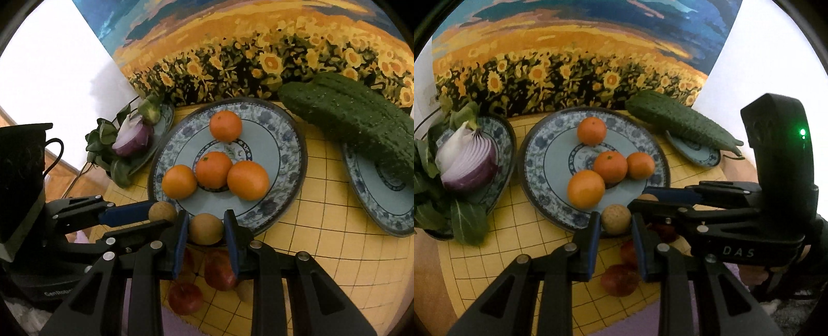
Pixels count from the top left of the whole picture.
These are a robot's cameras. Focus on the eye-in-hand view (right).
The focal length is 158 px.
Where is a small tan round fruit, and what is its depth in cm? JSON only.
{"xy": [615, 219], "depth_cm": 11.4}
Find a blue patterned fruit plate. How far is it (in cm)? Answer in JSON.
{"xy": [536, 160], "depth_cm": 15.8}
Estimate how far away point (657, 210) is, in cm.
11.8
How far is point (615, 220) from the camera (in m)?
0.11
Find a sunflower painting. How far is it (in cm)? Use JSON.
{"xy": [569, 64], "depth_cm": 16.8}
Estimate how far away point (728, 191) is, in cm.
12.3
